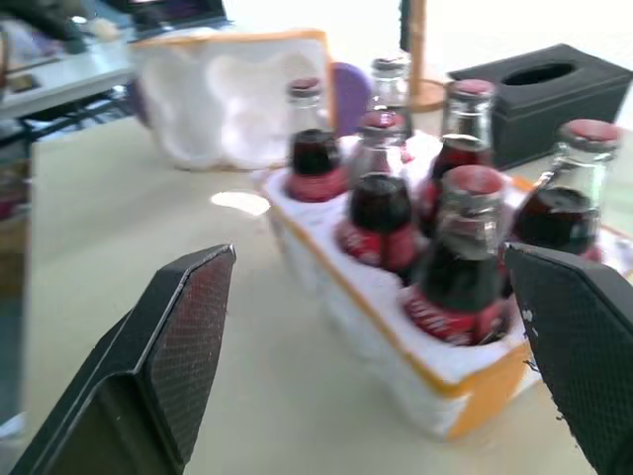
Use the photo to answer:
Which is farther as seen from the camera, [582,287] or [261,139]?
[261,139]

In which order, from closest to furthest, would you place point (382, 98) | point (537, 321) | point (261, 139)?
1. point (537, 321)
2. point (382, 98)
3. point (261, 139)

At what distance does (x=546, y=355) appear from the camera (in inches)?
3.22

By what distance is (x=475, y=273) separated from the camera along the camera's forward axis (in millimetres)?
195

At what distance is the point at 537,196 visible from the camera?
0.23 meters

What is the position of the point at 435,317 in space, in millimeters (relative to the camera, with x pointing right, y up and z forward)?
(67, -43, 212)

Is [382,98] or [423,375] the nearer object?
[423,375]

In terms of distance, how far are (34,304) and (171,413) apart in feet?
1.47

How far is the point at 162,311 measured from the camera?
6.5 cm

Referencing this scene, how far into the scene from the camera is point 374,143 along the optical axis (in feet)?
0.79

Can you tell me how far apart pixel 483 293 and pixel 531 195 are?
7.5 centimetres

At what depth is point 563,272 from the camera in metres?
0.07

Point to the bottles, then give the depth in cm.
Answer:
(449, 257), 19.7 cm

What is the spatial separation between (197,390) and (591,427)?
0.234 ft

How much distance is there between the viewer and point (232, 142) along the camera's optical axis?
53.0 cm

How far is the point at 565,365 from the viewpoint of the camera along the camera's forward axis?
75mm

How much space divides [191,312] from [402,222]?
7.93 inches

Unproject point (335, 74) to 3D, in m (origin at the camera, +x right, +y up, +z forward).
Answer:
(0.031, 0.212, 0.506)
